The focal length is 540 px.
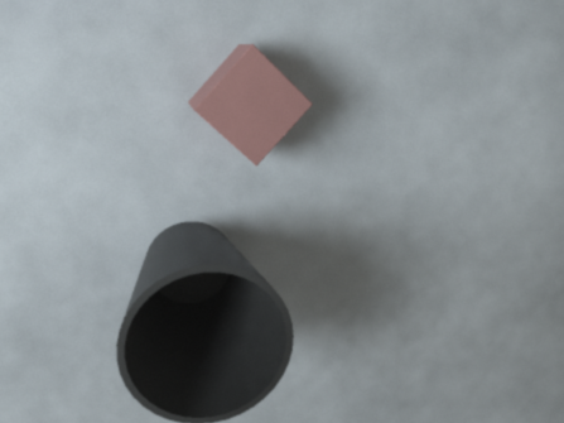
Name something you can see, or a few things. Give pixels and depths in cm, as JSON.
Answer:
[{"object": "cube", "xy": [250, 102], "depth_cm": 24.3}, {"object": "cup", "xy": [202, 330], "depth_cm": 27.9}]

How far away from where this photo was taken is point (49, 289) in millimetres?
284

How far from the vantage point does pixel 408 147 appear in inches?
12.21

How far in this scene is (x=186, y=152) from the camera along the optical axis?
28.1cm

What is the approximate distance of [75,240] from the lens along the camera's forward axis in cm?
28.0

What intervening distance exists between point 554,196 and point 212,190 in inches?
8.35

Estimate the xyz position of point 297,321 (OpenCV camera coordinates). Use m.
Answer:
(0.009, 0.065, 0.325)

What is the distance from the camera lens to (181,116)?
0.28 metres

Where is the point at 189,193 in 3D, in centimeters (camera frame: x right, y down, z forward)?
(-4.9, -0.9, 28.8)

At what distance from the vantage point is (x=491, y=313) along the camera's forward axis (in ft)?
1.17

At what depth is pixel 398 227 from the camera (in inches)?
12.73

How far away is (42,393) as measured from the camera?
30.0 cm
